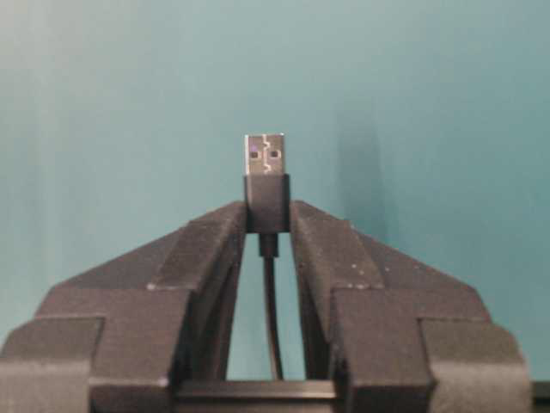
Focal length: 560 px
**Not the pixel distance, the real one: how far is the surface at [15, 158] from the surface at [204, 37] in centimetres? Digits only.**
8.7

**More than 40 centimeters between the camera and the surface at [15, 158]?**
no

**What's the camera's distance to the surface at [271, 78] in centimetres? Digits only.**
21.3

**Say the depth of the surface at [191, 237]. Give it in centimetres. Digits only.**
11.3

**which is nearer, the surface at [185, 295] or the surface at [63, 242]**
surface at [185, 295]

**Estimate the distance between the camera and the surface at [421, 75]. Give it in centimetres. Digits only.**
20.9

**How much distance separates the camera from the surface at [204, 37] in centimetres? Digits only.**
21.7

